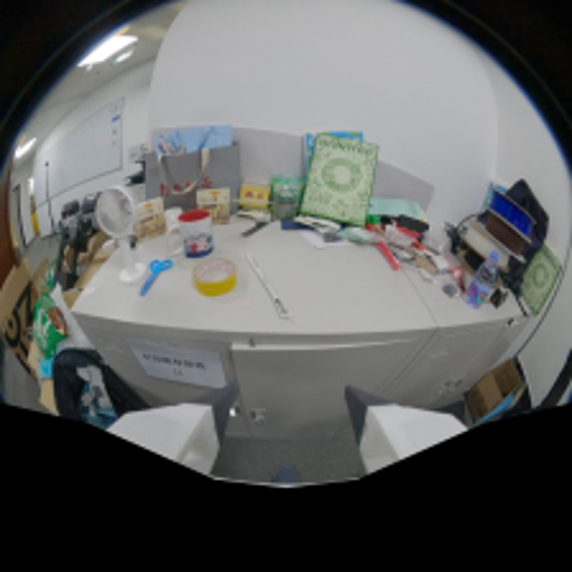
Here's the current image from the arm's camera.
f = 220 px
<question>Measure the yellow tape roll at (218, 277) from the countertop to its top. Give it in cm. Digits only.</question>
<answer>3.1</answer>
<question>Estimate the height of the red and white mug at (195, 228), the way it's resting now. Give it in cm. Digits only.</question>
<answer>9.2</answer>
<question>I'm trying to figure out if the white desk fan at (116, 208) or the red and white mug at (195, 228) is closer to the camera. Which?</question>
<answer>white desk fan</answer>
